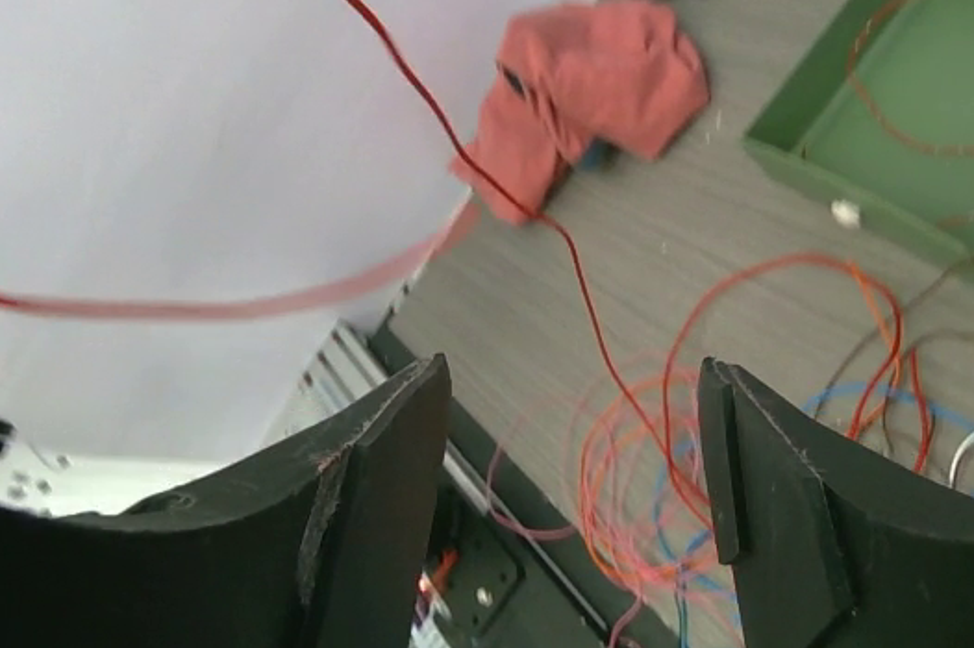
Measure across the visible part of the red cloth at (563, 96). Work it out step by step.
True size: about 22.6 cm
Edge pixels: (478, 133), (689, 42)
Apparent size = sqrt((689 - 478)^2 + (133 - 42)^2) = 230 px
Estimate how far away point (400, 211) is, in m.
0.814
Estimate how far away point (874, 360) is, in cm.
45.5
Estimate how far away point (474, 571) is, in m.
0.573
